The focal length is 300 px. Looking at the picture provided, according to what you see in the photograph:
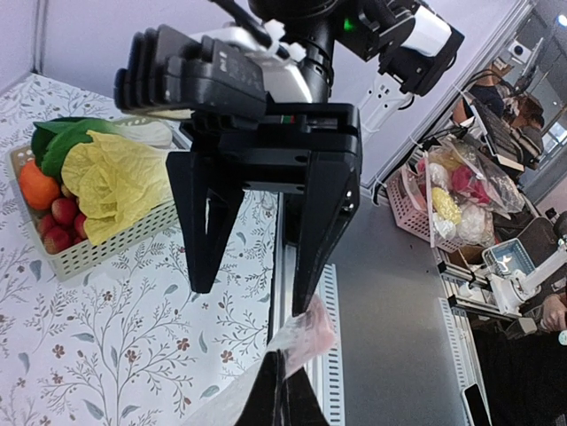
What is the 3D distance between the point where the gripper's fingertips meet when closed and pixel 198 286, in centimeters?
8.0

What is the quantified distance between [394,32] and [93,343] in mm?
458

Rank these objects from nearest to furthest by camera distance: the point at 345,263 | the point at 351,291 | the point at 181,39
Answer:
the point at 181,39 → the point at 351,291 → the point at 345,263

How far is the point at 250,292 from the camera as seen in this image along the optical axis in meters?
0.47

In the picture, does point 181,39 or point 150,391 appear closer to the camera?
point 181,39

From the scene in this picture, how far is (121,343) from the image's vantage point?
325 millimetres

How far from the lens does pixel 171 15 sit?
0.54 meters

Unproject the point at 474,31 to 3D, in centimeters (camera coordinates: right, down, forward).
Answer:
(45.3, -41.4, 52.2)

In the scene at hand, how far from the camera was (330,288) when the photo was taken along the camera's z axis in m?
0.55

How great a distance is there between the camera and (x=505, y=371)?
0.64m

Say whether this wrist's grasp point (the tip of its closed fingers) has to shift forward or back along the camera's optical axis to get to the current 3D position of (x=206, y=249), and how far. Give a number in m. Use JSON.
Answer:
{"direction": "forward", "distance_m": 0.072}

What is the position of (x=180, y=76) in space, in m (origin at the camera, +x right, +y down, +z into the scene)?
(-0.029, -0.039, 0.080)

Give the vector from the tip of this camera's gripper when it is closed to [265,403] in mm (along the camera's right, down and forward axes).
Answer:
(-4, -4, -30)

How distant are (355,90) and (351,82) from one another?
0.071ft

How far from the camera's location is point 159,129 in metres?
0.47

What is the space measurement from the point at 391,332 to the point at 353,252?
7.54 inches

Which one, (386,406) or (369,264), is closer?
(386,406)

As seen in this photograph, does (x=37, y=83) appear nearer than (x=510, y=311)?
Yes

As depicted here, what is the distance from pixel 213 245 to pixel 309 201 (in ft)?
0.24

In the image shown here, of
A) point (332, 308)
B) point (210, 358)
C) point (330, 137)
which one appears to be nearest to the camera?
point (330, 137)

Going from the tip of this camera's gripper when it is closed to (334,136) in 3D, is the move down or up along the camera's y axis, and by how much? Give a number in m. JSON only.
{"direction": "up", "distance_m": 0.085}

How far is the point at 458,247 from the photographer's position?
0.76 metres

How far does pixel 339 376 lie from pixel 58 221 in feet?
1.56

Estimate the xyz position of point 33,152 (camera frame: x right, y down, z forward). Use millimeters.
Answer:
(-368, -85, 341)

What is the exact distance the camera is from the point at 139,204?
0.33 meters

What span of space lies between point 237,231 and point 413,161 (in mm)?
521

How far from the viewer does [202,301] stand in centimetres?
42.1
